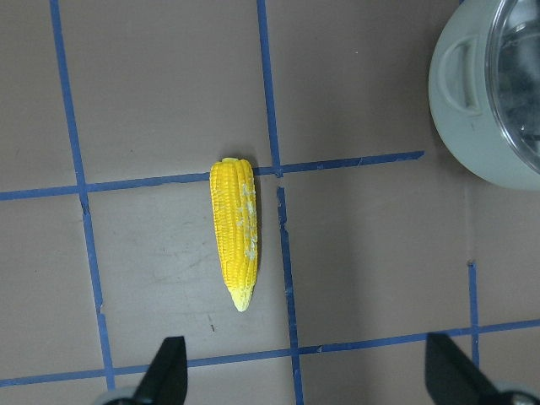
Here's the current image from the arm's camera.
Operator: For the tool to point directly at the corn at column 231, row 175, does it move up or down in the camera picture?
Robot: up
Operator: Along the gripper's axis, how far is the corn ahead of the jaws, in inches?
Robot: 12 in
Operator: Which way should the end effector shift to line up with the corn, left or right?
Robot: left
